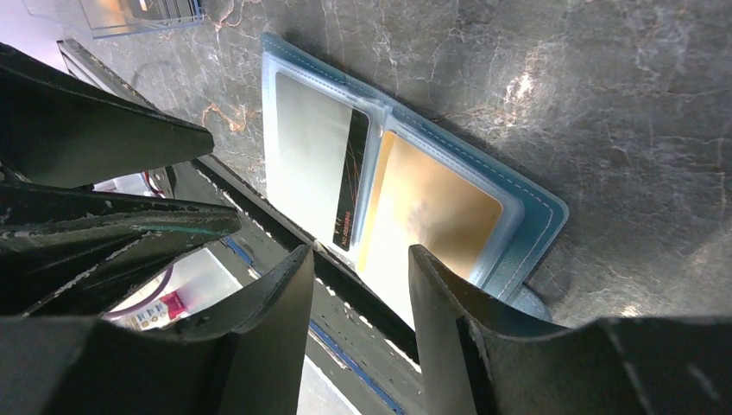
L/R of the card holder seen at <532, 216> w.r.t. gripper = right
